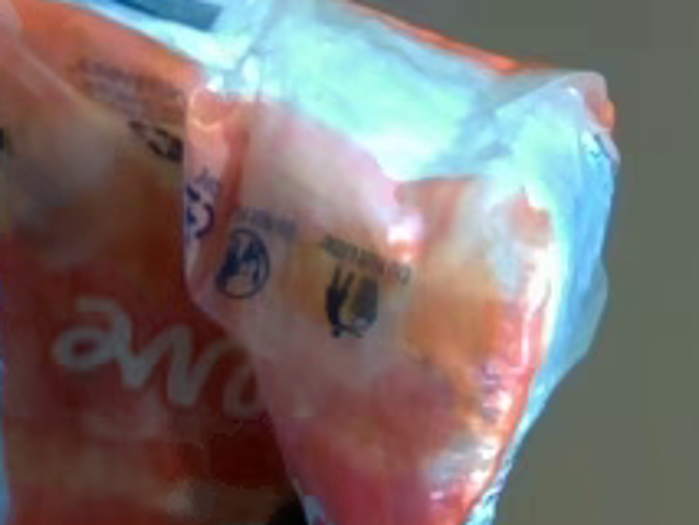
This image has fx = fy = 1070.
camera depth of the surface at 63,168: 88 millimetres
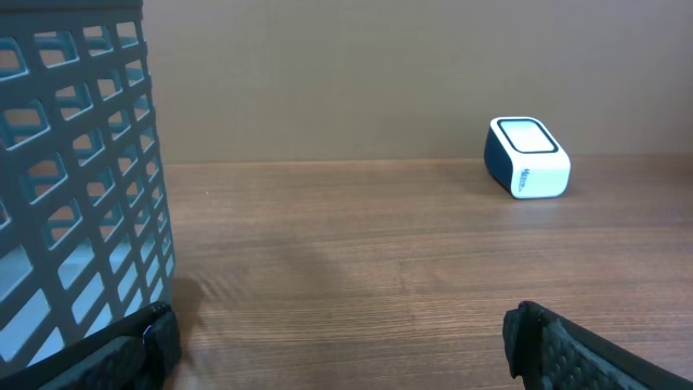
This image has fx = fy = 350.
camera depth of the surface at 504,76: 582 millimetres
